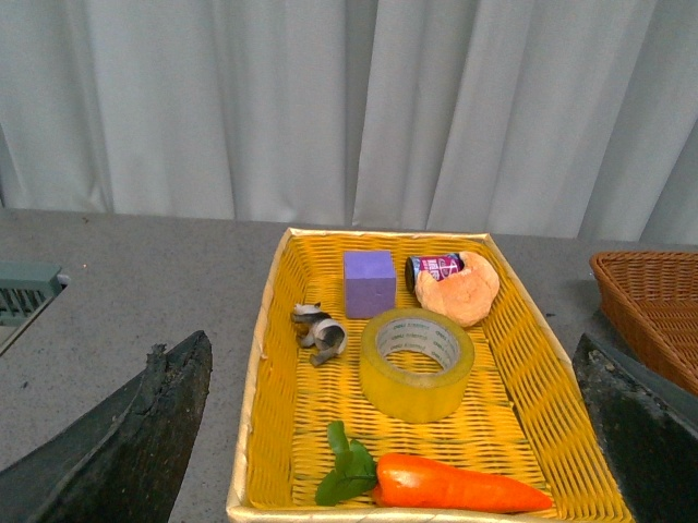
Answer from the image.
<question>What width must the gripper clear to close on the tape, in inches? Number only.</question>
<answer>3.9</answer>
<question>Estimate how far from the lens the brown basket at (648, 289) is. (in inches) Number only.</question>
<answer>22.9</answer>
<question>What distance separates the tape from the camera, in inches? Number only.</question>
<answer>15.2</answer>
